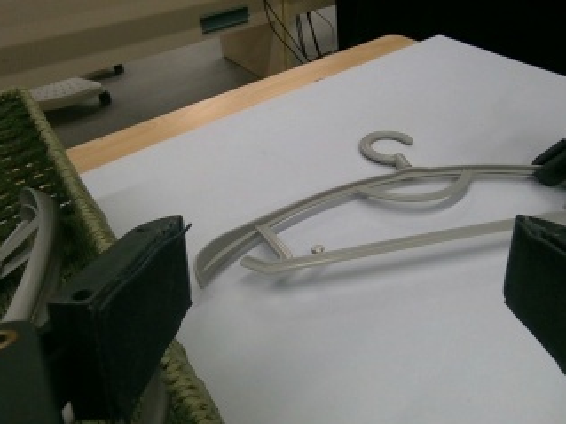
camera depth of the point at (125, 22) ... 1.341 m
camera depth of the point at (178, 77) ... 2.011 m
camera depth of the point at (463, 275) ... 0.293 m
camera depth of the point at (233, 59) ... 2.141 m
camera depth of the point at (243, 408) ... 0.234 m
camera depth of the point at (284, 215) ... 0.350 m
